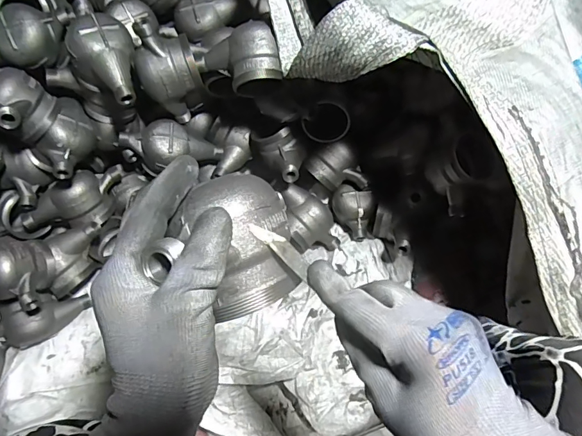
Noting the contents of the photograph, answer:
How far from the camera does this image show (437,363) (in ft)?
0.68

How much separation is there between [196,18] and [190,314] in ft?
1.93

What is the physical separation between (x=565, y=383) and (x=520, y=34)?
16.83 inches

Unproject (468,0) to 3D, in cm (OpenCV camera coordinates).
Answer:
(23.4, -28.6, 56.7)

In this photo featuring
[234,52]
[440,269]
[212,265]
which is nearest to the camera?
[212,265]

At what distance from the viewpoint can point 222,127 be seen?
736 mm

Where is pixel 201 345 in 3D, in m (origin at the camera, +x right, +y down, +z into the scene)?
(-0.043, 0.061, 0.205)

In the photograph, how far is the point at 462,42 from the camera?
0.52 metres

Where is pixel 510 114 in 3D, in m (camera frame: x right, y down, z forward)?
(0.218, -0.103, 0.428)

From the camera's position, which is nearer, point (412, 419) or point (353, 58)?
point (412, 419)

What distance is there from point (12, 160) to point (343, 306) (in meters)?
0.62

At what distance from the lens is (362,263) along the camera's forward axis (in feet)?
2.50

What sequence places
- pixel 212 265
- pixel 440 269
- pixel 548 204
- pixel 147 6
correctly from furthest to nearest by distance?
pixel 440 269, pixel 147 6, pixel 548 204, pixel 212 265

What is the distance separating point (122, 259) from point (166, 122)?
1.684 ft

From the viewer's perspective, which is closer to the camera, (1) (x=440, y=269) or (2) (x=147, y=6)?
(2) (x=147, y=6)

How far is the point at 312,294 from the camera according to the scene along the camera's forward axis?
2.401 feet

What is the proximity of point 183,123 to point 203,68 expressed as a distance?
126 mm

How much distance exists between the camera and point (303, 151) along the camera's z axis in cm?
71.7

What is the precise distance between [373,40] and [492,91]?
0.431 feet

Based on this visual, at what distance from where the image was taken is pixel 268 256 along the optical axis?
0.857 ft

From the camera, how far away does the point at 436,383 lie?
20.9cm

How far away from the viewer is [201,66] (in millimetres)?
596

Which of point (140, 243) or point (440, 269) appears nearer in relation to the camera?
point (140, 243)
